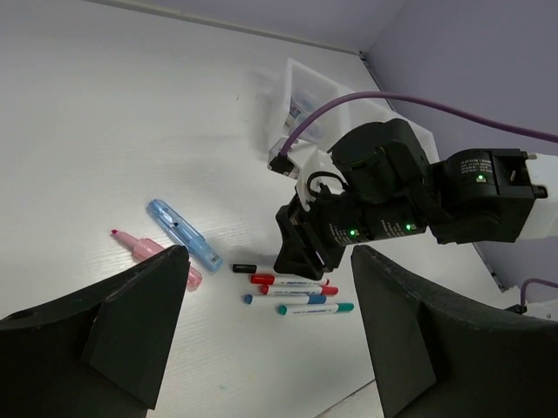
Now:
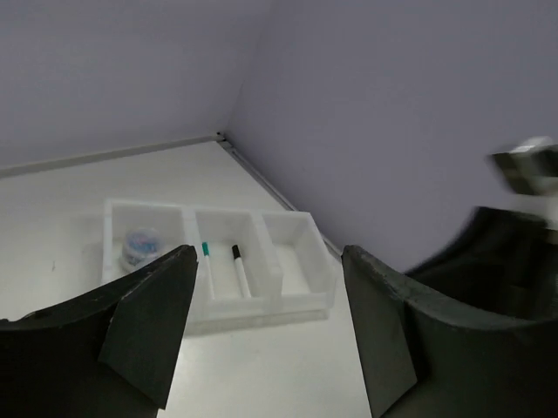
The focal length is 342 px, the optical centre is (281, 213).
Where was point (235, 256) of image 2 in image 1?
hidden
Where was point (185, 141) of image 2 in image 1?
[335, 47]
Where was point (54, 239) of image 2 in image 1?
[238, 80]
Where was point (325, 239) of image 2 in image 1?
hidden
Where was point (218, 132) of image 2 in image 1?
[360, 51]
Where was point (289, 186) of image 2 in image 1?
[414, 114]
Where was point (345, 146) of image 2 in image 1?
[486, 85]
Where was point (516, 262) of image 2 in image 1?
moved
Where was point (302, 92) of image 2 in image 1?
[462, 24]
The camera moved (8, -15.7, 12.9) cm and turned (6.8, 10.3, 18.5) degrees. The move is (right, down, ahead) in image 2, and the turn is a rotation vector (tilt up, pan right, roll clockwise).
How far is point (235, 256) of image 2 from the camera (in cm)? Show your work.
Same point in image 1: hidden, so can't triangulate
Depth ~ 60.7 cm
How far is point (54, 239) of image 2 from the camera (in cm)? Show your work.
Same point in image 1: (238, 80)
Lens distortion: small
With the camera's turn undone = (238, 80) rotated by (-6.8, -10.3, -18.5) degrees = (142, 149)
Parallax in y = 149 - 239 = -90 px
Pixels from centre = 149 - 213 = -64 px
Depth = (focal length * move down - pixels from centre * move ahead) / parallax = (342 * (-15.7) - (-64) * 12.9) / (-90) = (-5369.4 - (-825.6)) / (-90) = -4543.8 / (-90) = 50.5 cm
